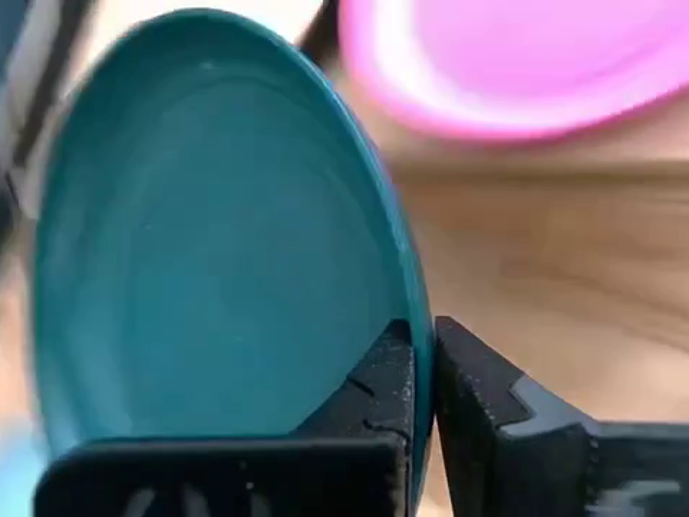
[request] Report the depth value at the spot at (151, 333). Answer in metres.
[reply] It's about 0.185 m away.
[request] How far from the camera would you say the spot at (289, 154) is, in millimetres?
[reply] 142 mm from the camera.
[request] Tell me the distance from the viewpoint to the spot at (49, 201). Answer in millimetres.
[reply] Roughly 204 mm.
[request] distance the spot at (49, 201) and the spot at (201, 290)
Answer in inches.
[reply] Close to 3.5 in.
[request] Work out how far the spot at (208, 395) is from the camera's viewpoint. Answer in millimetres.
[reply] It's 164 mm away.
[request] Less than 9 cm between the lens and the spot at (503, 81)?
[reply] no
